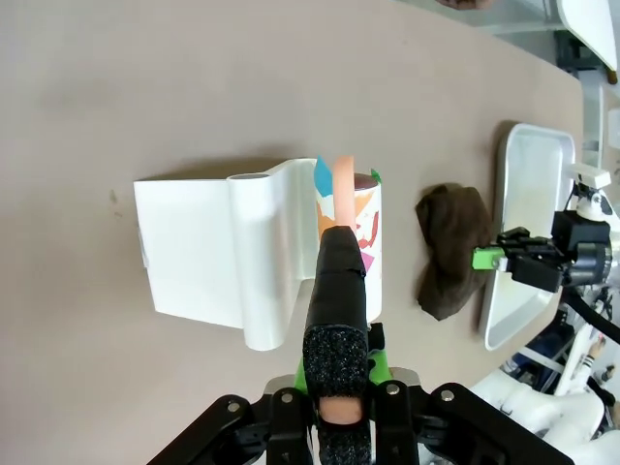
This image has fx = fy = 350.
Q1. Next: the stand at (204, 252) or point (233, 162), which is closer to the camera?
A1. stand at (204, 252)

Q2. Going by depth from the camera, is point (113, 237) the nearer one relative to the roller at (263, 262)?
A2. No

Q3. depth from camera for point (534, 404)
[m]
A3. 0.665

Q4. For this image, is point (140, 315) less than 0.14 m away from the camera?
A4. No

